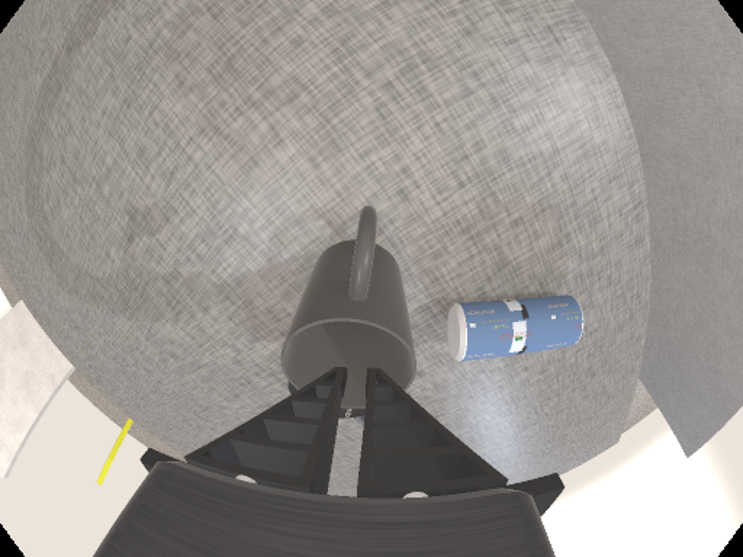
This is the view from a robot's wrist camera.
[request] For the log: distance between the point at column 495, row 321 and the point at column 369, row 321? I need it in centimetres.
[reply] 13.2 cm.
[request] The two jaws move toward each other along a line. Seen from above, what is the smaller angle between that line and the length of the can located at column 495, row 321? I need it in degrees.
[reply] 2°.
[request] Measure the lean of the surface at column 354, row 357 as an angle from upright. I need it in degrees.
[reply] 0°.
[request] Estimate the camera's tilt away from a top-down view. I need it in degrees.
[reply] 30°.
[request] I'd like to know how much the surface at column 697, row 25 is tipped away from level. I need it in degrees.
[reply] 90°.
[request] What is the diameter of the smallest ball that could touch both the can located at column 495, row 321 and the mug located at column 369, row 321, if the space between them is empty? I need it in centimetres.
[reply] 4.7 cm.
